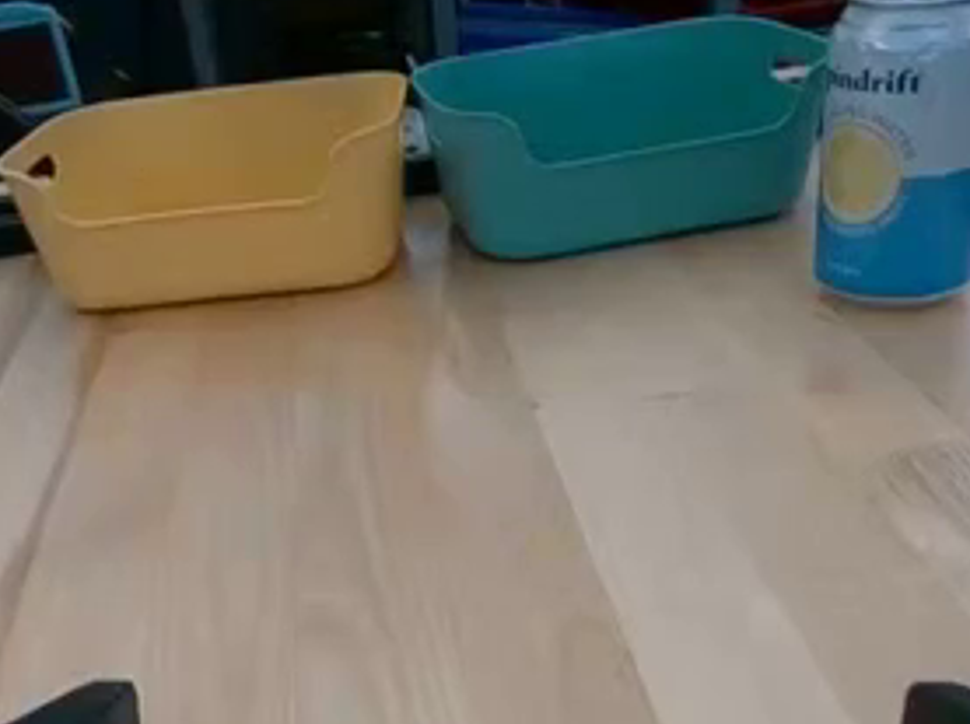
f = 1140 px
Operator: How wide should I open the fingers to get around the yellow tray?
[A] 22 in
[B] 4 in
[C] 13 in
[D] 7 in
Robot: [D]
Operator: Estimate the camera's range to the yellow tray.
[A] 15 in
[B] 26 in
Robot: [B]
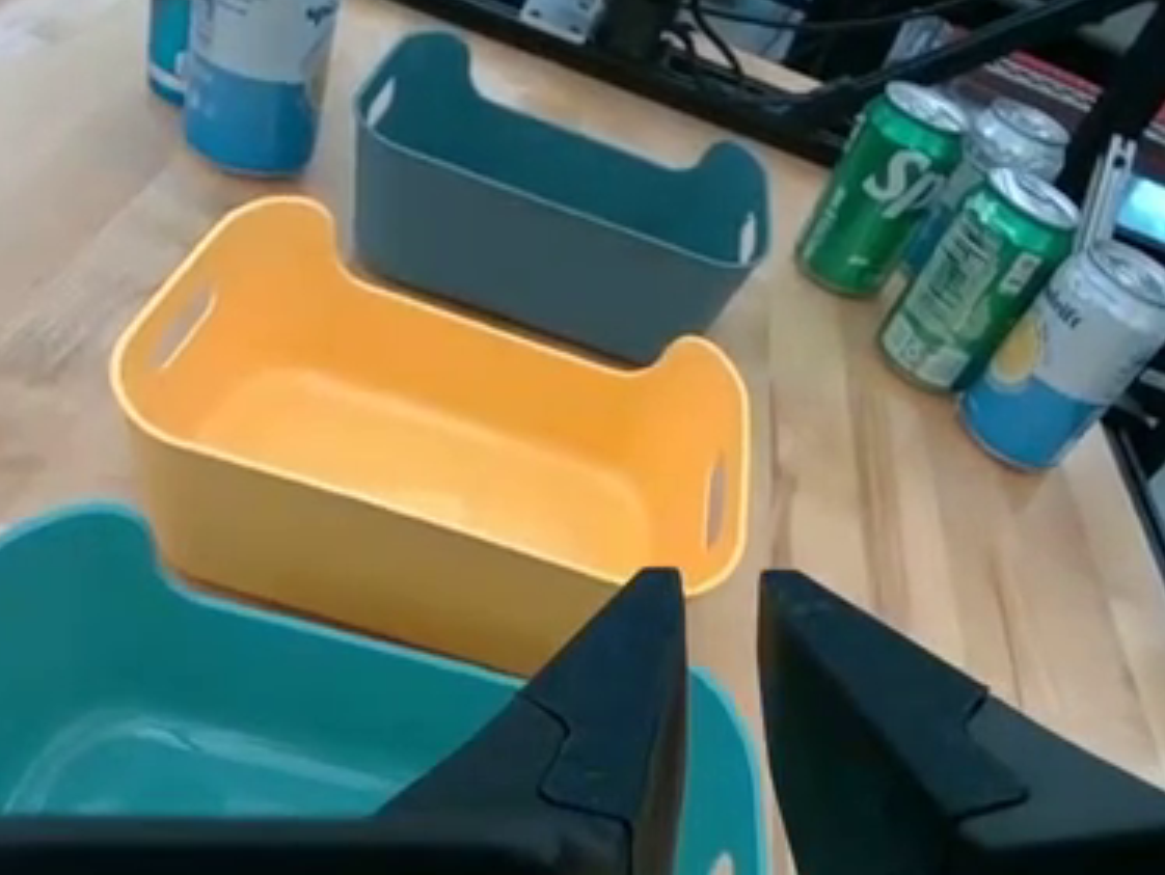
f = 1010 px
Operator: How wide should I open the fingers to get around the green can near <901, 154>?
[A] 2 in
[B] 1 in
Robot: [A]
Operator: Estimate the camera's range to the green can near <901, 154>.
[A] 23 in
[B] 36 in
Robot: [A]
